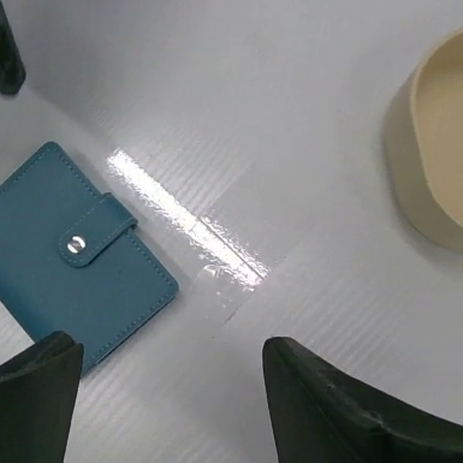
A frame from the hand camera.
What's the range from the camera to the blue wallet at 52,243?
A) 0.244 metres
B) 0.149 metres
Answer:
A
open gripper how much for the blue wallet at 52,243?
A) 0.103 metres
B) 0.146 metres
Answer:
A
